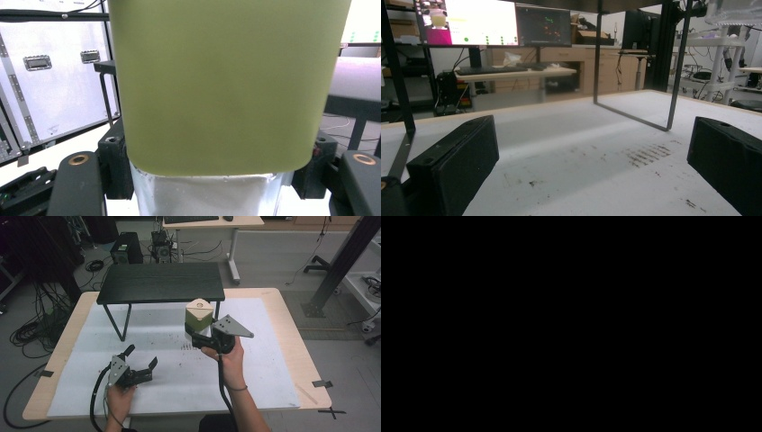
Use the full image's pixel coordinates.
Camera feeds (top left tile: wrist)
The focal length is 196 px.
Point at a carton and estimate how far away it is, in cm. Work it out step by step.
Pixel: (225, 84)
Endpoints: (121, 108), (322, 108)
Span in the image = 322 - 121 = 201 px
True span ≈ 5.8 cm
Distance from the camera = focal length × true span / span in the image = 196 × 5.8 / 201 = 5.7 cm
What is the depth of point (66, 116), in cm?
167.0
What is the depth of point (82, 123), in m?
1.776
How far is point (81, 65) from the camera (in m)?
1.660
